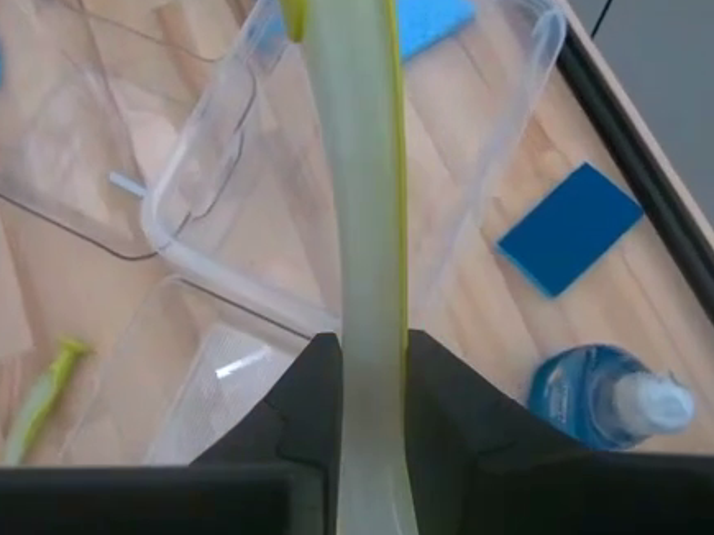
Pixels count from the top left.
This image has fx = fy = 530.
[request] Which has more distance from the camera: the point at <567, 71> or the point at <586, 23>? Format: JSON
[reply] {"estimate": "point at <586, 23>"}
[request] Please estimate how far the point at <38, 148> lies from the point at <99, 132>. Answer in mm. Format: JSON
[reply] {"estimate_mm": 62}
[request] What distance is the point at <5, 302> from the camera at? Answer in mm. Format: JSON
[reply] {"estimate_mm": 454}
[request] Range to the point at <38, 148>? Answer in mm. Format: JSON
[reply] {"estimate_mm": 488}
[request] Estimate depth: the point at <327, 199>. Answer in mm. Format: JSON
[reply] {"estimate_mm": 470}
